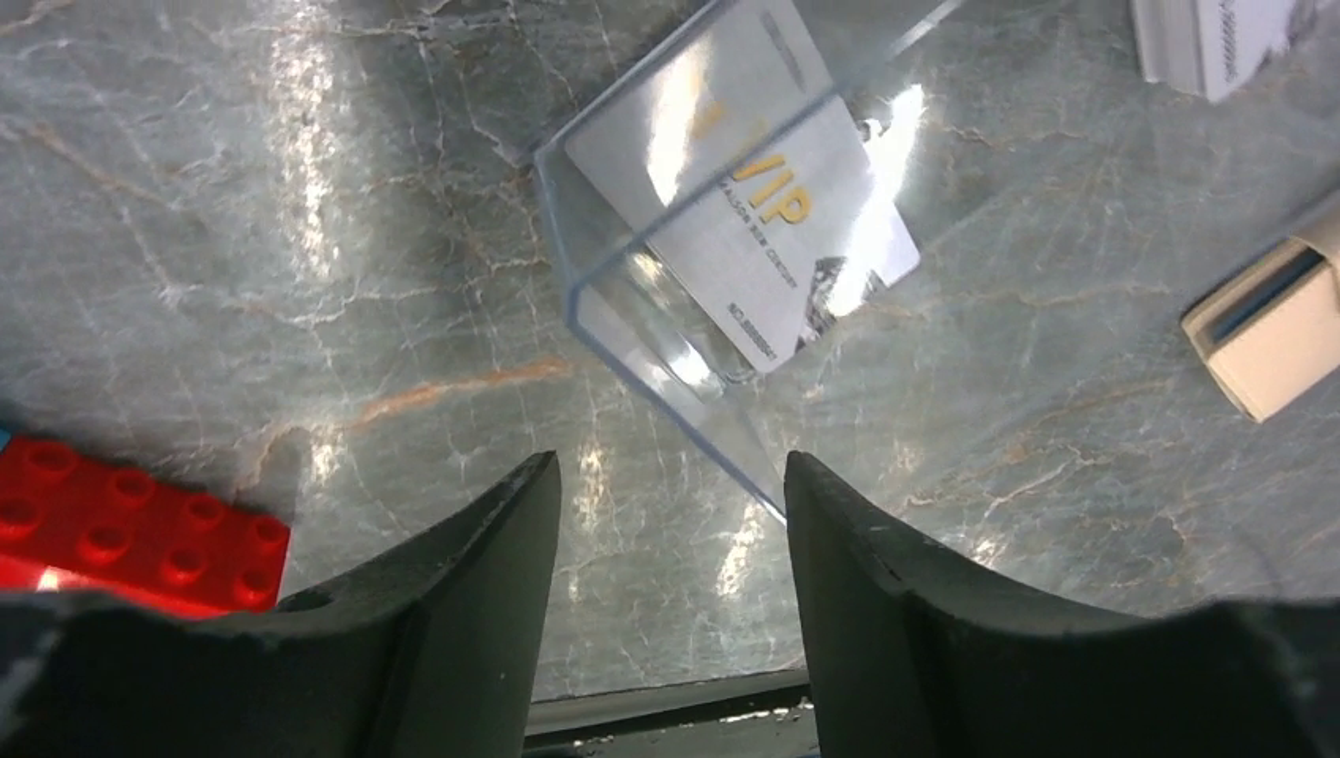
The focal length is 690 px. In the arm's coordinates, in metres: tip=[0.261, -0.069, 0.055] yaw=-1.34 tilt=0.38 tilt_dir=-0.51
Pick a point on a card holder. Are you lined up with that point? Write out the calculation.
Card holder: at (1263, 327)
Going straight down, the gripper lands at: (626, 351)
Gap right in the picture: about 0.222 m
Gap up in the picture: about -0.018 m, ignoring height (the point only appears above the landing spot because of the viewpoint)
Picture right, in the arm's axes = (cos(yaw), sin(yaw)) = (cos(-1.34), sin(-1.34)) = (0.229, -0.973)
Picture up, in the arm's axes = (-sin(yaw), cos(yaw)) = (0.973, 0.229)
Move = gap right * picture right + gap up * picture up = 0.222 * (0.229, -0.973) + (-0.018) * (0.973, 0.229) = (0.033, -0.220) m
Goal = tip + move = (0.261, -0.069) + (0.033, -0.220) = (0.294, -0.289) m
Distance to move = sqrt(0.033^2 + (-0.220)^2) = 0.222 m
Lined up (within 0.02 m)? 0.222 >= 0.02, so no
